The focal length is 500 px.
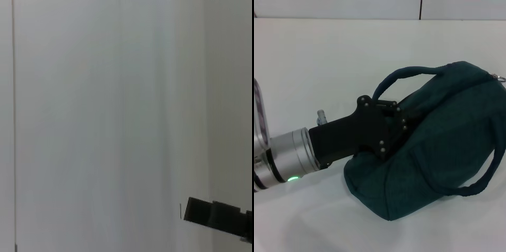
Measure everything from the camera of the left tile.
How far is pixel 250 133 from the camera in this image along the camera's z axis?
1678 millimetres

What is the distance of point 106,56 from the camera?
955 mm

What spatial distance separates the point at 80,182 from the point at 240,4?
1.126m

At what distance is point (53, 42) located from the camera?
77.7 centimetres

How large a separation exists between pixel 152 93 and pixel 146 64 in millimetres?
75

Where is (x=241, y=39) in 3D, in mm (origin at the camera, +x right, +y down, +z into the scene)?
(395, -297, 1712)

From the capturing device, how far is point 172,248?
127.5 centimetres

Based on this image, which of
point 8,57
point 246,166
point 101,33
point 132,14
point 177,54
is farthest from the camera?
point 246,166

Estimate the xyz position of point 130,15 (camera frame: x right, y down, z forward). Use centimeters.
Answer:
(1.0, -23.8, 107.8)

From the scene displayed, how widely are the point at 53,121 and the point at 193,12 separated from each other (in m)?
0.963

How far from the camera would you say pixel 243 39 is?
5.610 feet

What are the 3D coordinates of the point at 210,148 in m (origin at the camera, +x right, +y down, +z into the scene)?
(0.291, 0.078, 1.721)

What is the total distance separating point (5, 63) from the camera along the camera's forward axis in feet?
2.173

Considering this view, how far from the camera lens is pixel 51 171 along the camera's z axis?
0.754 meters

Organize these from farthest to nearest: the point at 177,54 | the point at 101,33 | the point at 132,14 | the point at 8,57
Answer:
the point at 177,54 → the point at 132,14 → the point at 101,33 → the point at 8,57

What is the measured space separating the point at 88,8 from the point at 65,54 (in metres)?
0.129

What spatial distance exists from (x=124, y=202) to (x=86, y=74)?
0.283 meters

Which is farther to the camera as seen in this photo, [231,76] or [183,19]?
[231,76]

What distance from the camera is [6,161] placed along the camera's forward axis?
0.654m

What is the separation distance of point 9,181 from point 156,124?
0.600 meters

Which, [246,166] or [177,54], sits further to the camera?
[246,166]

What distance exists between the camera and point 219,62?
173.3 cm
